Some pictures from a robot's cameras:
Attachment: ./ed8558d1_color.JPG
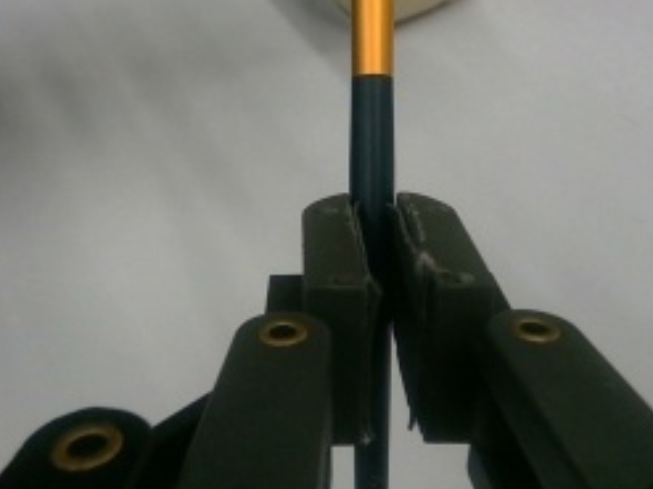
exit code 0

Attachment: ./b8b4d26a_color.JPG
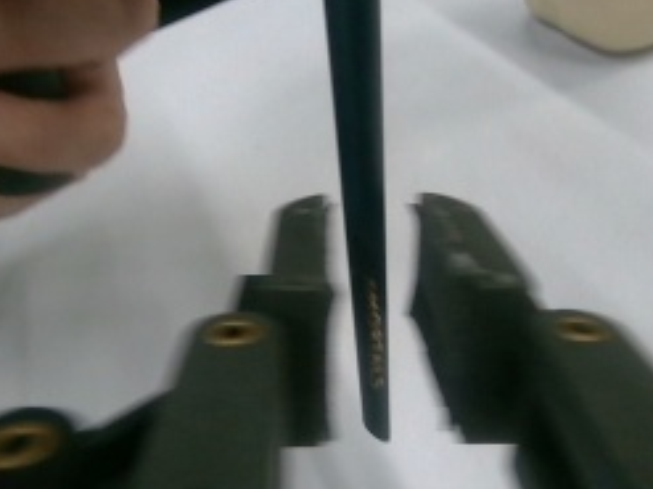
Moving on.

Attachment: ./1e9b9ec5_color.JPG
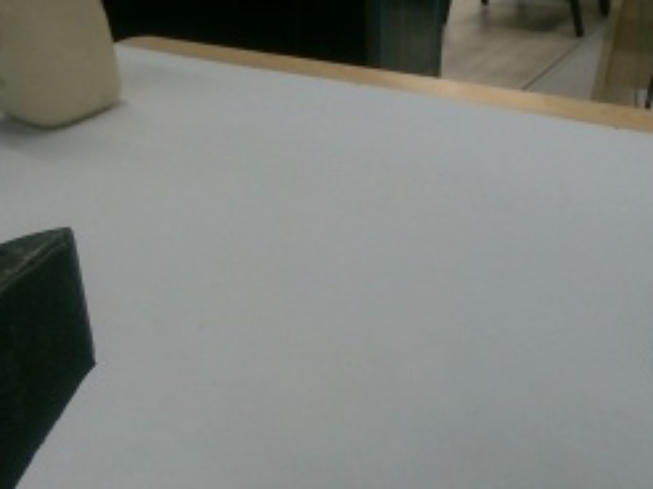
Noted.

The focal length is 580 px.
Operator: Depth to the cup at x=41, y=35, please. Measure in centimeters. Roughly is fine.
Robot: About 40 cm
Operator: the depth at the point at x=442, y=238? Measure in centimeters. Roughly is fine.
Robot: About 28 cm
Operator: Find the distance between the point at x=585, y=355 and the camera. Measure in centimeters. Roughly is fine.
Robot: About 21 cm
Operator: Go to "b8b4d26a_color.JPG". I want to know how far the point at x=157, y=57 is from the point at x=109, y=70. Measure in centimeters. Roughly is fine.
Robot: About 26 cm
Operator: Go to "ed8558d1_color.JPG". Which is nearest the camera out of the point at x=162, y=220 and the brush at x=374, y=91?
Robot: The brush at x=374, y=91
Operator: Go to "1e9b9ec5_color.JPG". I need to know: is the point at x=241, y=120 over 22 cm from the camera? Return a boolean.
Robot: True
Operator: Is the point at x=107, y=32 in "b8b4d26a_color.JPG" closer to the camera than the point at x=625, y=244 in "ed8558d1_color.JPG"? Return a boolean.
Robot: True
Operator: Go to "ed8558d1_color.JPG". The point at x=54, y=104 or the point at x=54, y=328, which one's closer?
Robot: The point at x=54, y=328
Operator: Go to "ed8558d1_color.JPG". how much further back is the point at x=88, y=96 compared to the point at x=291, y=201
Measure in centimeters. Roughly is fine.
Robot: About 4 cm
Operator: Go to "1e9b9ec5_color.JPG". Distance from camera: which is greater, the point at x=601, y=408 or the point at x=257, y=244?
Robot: The point at x=257, y=244
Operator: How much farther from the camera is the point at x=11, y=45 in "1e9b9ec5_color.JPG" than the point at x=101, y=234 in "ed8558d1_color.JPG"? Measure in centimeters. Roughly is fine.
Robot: 15 cm
